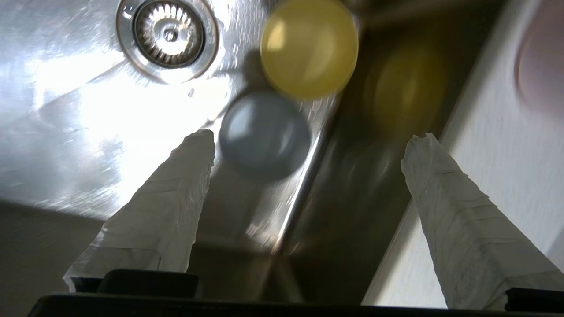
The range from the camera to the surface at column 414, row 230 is 24.3cm.
